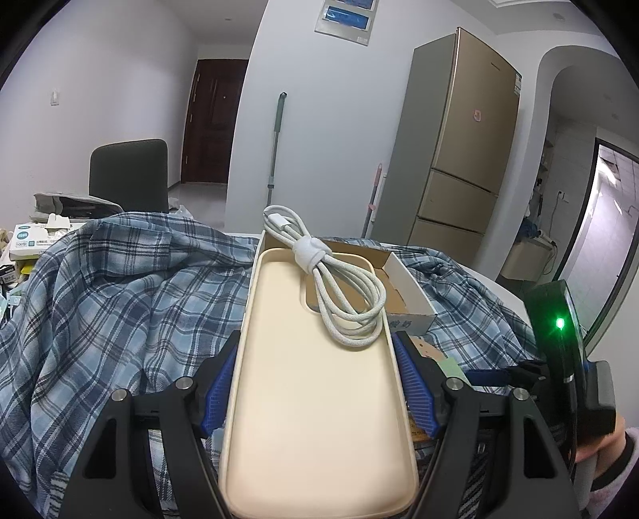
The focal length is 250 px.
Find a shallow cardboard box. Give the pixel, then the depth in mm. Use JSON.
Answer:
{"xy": [403, 275], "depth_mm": 401}

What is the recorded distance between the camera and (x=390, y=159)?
4.540 feet

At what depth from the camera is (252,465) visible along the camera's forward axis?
64mm

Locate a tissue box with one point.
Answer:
(35,236)

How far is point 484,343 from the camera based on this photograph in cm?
30.9

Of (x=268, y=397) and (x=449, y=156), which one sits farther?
(x=449, y=156)

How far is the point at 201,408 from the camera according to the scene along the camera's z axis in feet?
0.210

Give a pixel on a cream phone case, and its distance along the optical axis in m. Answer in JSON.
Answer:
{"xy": [319, 391], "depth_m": 0.095}

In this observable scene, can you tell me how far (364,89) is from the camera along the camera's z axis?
1144 mm

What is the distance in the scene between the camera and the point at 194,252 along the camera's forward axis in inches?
12.42

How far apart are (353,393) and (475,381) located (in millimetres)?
198

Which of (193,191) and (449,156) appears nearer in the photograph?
(449,156)

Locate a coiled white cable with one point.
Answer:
(335, 287)

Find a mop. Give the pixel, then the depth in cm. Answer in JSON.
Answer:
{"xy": [276, 148], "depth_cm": 124.4}

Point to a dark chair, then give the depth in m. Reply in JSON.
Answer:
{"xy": [127, 175], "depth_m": 0.682}

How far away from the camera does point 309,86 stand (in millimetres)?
1099

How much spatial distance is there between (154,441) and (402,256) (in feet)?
1.710

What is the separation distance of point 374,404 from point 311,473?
0.132ft

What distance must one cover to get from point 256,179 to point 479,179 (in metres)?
1.235

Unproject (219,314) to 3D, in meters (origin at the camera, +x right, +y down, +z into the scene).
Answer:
(-0.122, 0.055, 0.277)

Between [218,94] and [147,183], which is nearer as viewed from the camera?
[147,183]

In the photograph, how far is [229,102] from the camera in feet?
9.723

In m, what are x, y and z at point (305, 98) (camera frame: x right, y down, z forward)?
(-0.079, -0.960, 1.135)
